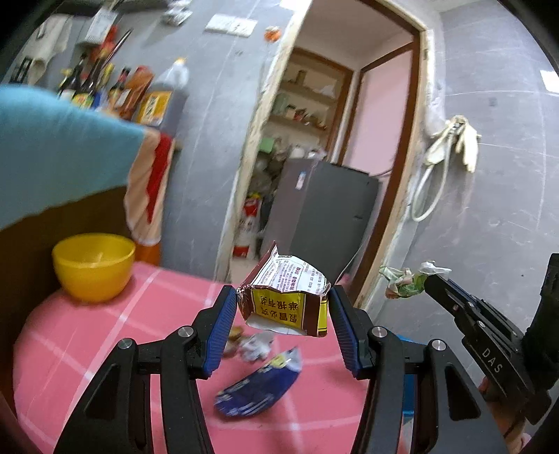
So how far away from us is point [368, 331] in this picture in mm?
72 mm
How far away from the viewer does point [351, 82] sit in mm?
1710 mm
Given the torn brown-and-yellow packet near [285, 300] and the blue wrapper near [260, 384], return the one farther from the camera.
The blue wrapper
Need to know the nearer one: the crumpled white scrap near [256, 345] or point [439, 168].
The crumpled white scrap near [256, 345]
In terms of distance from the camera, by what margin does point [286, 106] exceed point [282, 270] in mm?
1645 mm
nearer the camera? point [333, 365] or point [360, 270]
Point [333, 365]
